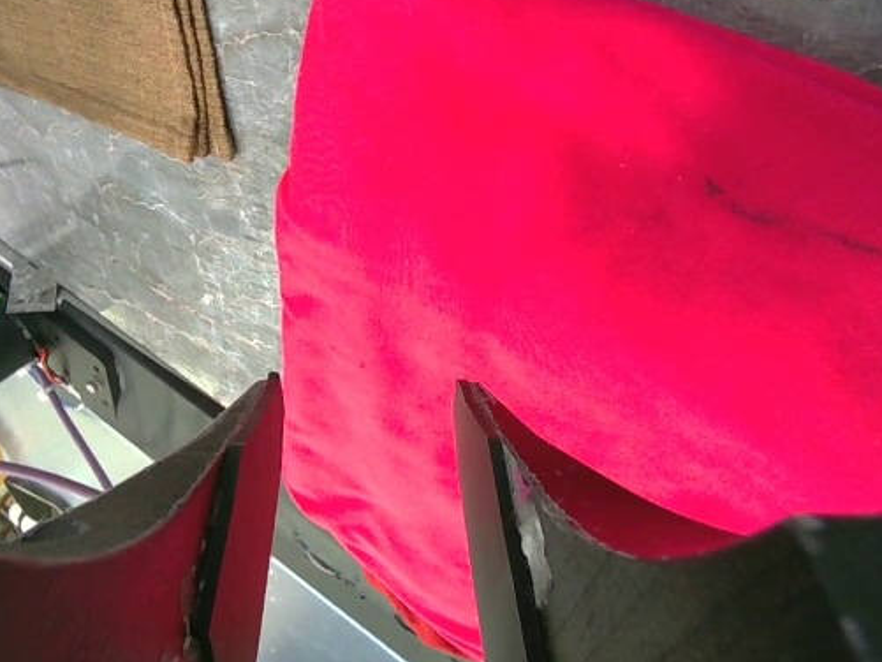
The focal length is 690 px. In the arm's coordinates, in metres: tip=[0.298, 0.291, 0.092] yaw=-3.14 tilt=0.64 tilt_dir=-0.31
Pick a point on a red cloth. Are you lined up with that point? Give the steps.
Red cloth: at (578, 199)
Spot straight below the gripper: (480, 278)
Offset right in the image ≈ 0.021 m
Offset up in the image ≈ 0.029 m
Image right, in the arm's axes = (cos(yaw), sin(yaw)) = (cos(-3.14), sin(-3.14)) = (-1.000, -0.002)
Image up, in the arm's axes = (-sin(yaw), cos(yaw)) = (0.002, -1.000)
Move = offset right × image right + offset up × image up = 0.021 × (-1.000, -0.002) + 0.029 × (0.002, -1.000) = (-0.021, -0.029) m
Target = tip + move = (0.298, 0.291) + (-0.021, -0.029) = (0.277, 0.262) m
Distance to move = √((-0.021)² + (-0.029)²) = 0.036 m
Lined up (within 0.02 m)? 0.036 ≥ 0.02, so no
